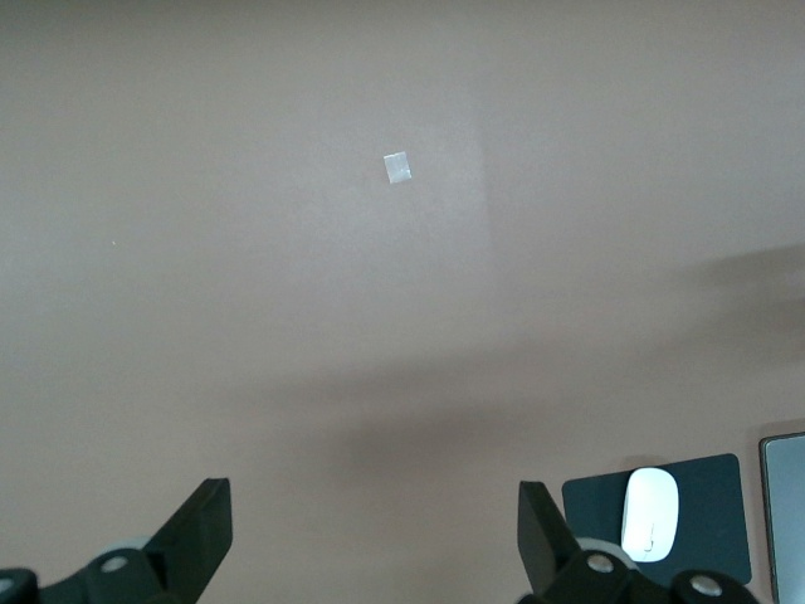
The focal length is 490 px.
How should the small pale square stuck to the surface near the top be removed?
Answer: Peel gently from a corner
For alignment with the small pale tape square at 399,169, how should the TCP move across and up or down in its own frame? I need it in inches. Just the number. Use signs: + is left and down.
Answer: [-0.1, -7.0]
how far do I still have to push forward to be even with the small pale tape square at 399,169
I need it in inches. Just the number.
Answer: 14.9
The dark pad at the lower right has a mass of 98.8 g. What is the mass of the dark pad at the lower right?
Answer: 98.8 g
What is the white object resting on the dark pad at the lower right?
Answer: A computer mouse
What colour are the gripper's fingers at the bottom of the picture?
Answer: The gripper's fingers are black.
